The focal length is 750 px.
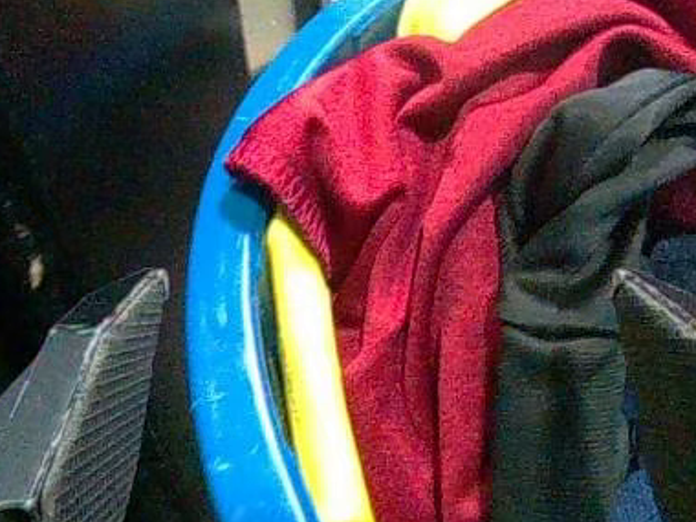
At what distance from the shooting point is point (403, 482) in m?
0.152

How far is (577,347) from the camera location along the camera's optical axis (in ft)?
0.499

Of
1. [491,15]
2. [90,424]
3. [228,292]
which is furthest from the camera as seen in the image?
[491,15]

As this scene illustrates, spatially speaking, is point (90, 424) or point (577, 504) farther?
point (577, 504)

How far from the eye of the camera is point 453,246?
0.160 meters

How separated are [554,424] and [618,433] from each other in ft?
0.044

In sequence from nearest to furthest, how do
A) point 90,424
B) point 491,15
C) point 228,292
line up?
point 90,424 → point 228,292 → point 491,15

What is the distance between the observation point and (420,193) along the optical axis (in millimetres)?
165

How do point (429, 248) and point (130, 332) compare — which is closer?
point (130, 332)

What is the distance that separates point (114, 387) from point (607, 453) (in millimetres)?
103

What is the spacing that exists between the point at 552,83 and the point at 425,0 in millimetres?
57

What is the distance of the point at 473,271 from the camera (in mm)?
158

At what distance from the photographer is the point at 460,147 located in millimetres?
162

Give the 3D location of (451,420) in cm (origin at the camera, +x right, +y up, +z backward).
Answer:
(2.0, -3.1, -15.4)

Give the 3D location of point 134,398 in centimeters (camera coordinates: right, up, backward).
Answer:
(-2.7, -1.8, -9.7)

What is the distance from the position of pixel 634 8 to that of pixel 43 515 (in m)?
0.156

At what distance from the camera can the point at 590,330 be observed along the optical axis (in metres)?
0.154

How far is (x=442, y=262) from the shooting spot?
16.0 cm

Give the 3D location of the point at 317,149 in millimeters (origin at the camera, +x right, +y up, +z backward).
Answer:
(-6, 24, -158)

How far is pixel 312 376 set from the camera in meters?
0.145

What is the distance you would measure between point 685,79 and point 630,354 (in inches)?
2.86

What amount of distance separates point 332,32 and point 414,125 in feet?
0.153
